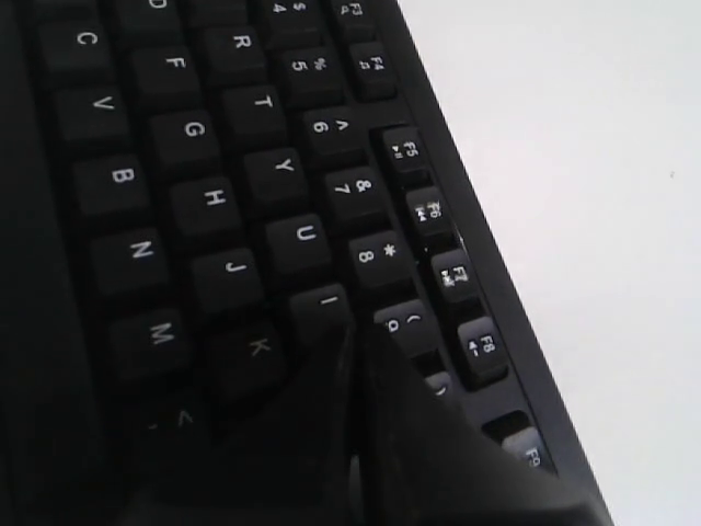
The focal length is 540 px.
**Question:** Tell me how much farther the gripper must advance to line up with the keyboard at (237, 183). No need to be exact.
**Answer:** 3 cm in the pointing direction.

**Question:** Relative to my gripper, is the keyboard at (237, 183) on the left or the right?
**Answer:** Should be left.

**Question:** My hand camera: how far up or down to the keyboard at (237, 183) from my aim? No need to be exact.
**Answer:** Roughly 4 cm up.

